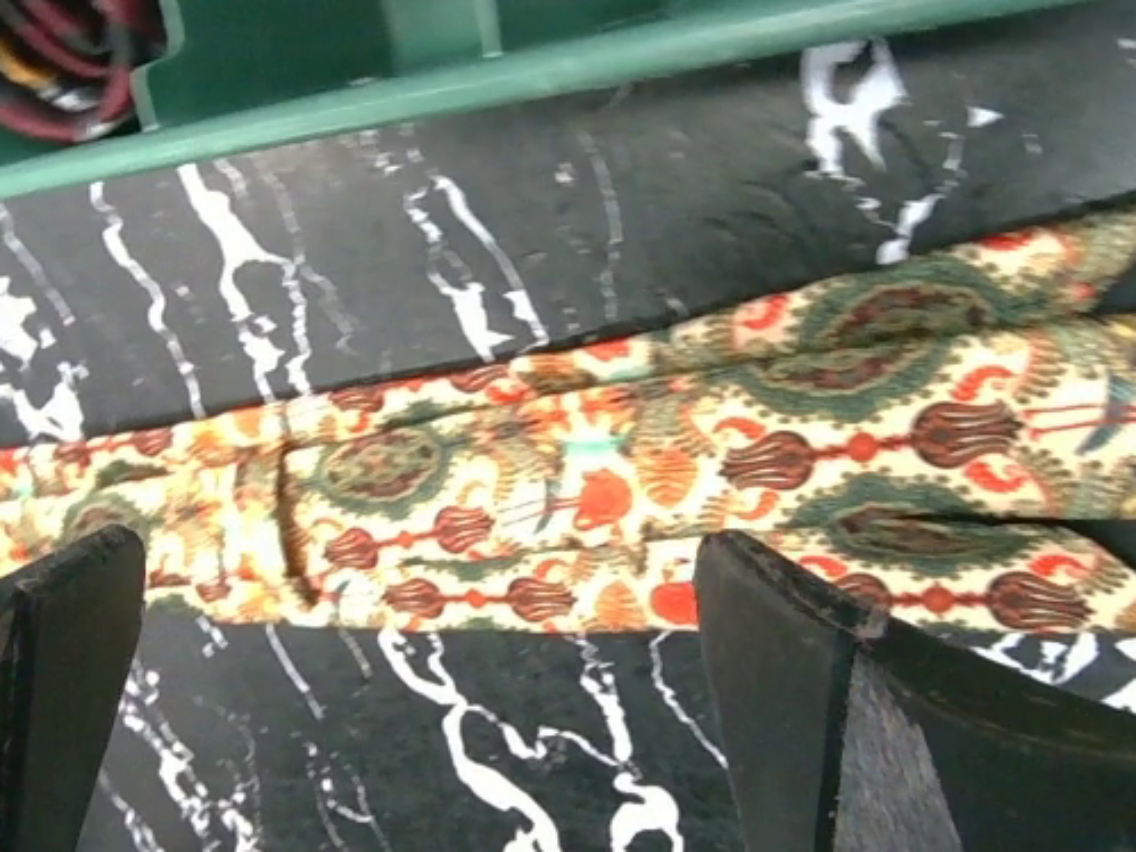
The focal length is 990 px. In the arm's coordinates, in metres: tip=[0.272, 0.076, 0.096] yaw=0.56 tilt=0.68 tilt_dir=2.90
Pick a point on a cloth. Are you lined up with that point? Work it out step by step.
Cloth: at (923, 418)
Going straight down, the gripper lands at: (597, 393)
Error right in the picture: about 0.063 m
Error up in the picture: about 0.009 m, ignoring height (the point only appears below the landing spot because of the viewpoint)
Picture right, in the arm's axes = (cos(yaw), sin(yaw)) = (cos(0.56), sin(0.56)) = (0.847, 0.531)
Picture up, in the arm's axes = (-sin(yaw), cos(yaw)) = (-0.531, 0.847)
Move = error right * picture right + error up * picture up = 0.063 * (0.847, 0.531) + 0.009 * (-0.531, 0.847) = (0.049, 0.041) m
New position = tip + move = (0.272, 0.076) + (0.049, 0.041) = (0.321, 0.117) m
Length of the move = sqrt(0.049^2 + 0.041^2) = 0.064 m
Lined up (within 0.02 m)? 0.064 >= 0.02, so no
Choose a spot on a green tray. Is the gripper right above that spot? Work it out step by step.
Green tray: at (381, 1)
Going straight down, the gripper lands at: (597, 393)
Error right in the picture: about -0.052 m
Error up in the picture: about 0.077 m
Picture right, in the arm's axes = (cos(yaw), sin(yaw)) = (cos(0.56), sin(0.56)) = (0.847, 0.531)
Picture up, in the arm's axes = (-sin(yaw), cos(yaw)) = (-0.531, 0.847)
Move = error right * picture right + error up * picture up = -0.052 * (0.847, 0.531) + 0.077 * (-0.531, 0.847) = (-0.085, 0.038) m
New position = tip + move = (0.272, 0.076) + (-0.085, 0.038) = (0.187, 0.114) m
Length of the move = sqrt((-0.085)^2 + 0.038^2) = 0.093 m
Lined up (within 0.02 m)? 0.093 >= 0.02, so no
